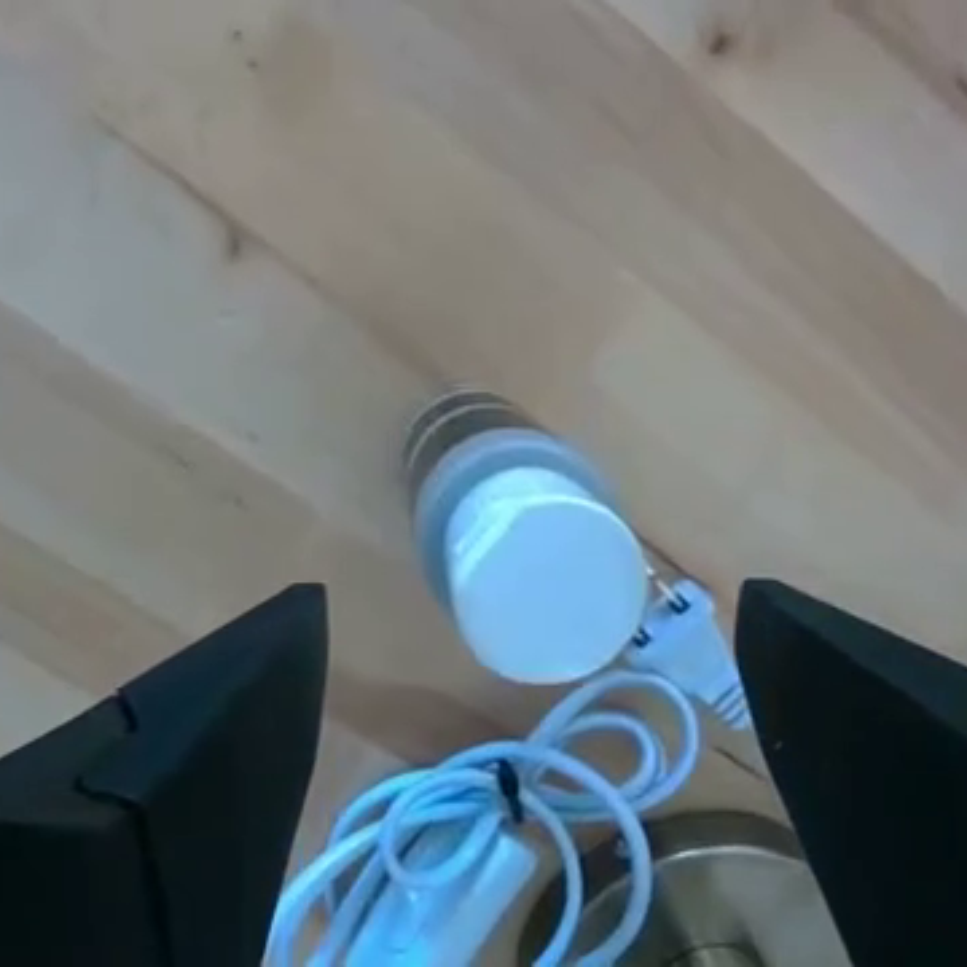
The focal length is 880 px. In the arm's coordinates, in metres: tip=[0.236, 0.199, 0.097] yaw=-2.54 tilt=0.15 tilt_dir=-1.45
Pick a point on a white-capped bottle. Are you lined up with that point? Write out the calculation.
White-capped bottle: at (525, 560)
Where the gripper would land: (543, 592)
Error right in the image ≈ -0.002 m
Error up in the image ≈ 0.005 m
Image right, in the arm's axes = (cos(yaw), sin(yaw)) = (cos(-2.54), sin(-2.54)) = (-0.824, -0.566)
Image up, in the arm's axes = (-sin(yaw), cos(yaw)) = (0.566, -0.824)
Move = error right * image right + error up * image up = -0.002 * (-0.824, -0.566) + 0.005 * (0.566, -0.824) = (0.004, -0.003) m
Target = tip + move = (0.236, 0.199) + (0.004, -0.003) = (0.240, 0.196) m
Length of the move = sqrt(0.004^2 + (-0.003)^2) = 0.005 m
Lined up (within 0.02 m)? 0.005 < 0.02, so yes
